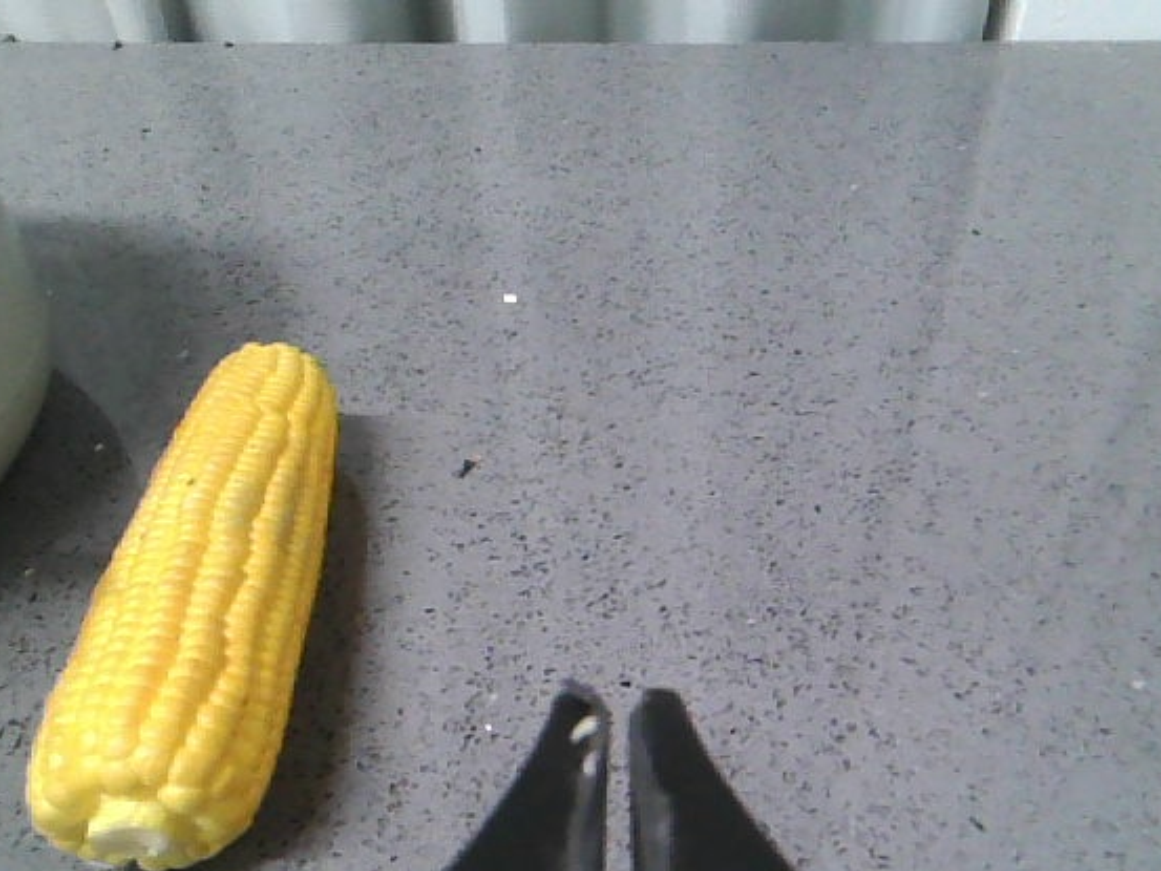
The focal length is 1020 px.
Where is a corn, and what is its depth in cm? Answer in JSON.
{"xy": [162, 729], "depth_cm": 20.9}
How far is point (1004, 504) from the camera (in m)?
0.32
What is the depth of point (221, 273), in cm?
41.9
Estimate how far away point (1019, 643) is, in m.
0.28
